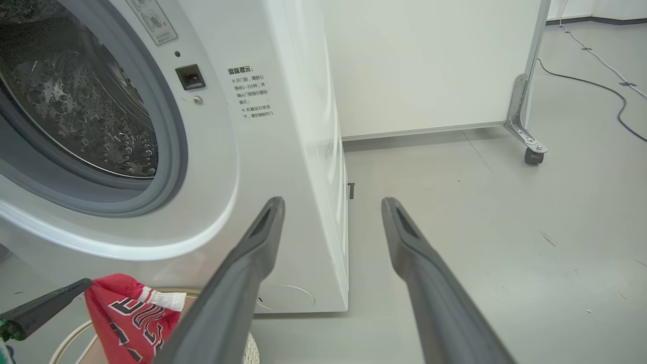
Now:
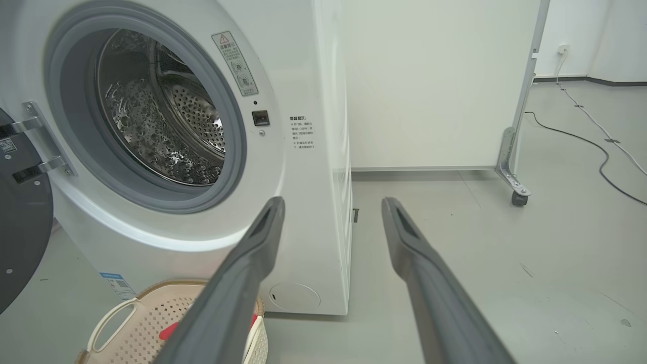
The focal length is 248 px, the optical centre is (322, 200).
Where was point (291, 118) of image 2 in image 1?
[230, 71]
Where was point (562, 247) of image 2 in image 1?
[586, 210]
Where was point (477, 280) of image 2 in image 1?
[493, 256]
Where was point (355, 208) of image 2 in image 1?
[350, 183]
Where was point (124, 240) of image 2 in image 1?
[72, 252]
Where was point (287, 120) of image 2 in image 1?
[225, 75]
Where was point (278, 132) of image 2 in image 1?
[219, 96]
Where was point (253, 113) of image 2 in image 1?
[179, 71]
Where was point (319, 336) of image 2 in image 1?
[317, 337]
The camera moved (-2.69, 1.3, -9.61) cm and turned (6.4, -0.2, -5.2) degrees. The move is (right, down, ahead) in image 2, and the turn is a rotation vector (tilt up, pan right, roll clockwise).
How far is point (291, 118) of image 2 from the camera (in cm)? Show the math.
In image 1: (230, 71)
Lens distortion: small
With the camera's turn undone = (230, 71) rotated by (-6.4, 0.2, 5.2) degrees = (246, 97)
Parallax in x = 246 − 291 = -45 px
Pixels from centre = 246 − 322 = -76 px
Depth = (focal length × move right − pixels from centre × move ahead) / parallax = (248 × (-2.69) − (-76) × (-9.61)) / (-45) = (-667.12 − 730.36) / (-45) = -1397.48 / (-45) = 31.1 cm
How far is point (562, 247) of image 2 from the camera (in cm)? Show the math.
In image 1: (586, 210)
Lens distortion: too large to triangulate
Estimated depth ≈ 65.5 cm
